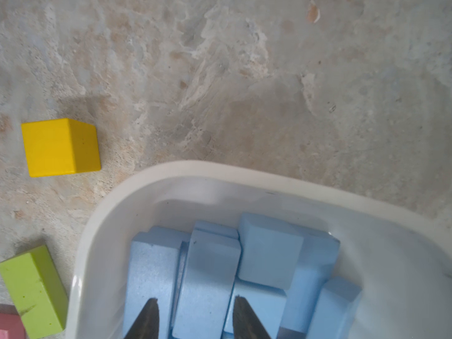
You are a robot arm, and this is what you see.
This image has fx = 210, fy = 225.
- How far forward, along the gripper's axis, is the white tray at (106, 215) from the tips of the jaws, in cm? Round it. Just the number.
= 1
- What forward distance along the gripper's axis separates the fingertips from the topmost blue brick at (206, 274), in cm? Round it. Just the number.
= 3
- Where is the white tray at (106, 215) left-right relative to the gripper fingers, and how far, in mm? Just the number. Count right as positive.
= -38
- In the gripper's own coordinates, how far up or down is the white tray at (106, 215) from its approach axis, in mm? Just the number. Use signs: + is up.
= 39
